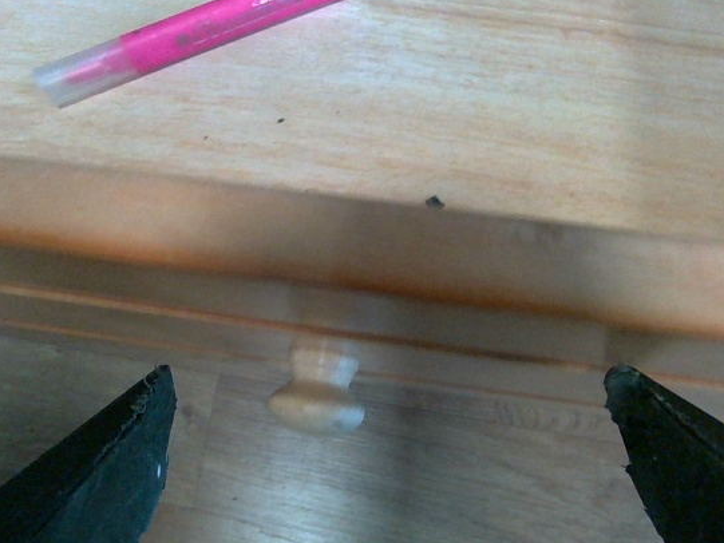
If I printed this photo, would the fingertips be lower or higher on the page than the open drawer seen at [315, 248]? lower
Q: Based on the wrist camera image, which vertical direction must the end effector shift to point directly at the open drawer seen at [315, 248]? up
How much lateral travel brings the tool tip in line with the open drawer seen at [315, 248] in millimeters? left 11
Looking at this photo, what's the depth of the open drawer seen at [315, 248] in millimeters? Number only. 75
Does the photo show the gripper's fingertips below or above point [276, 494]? above
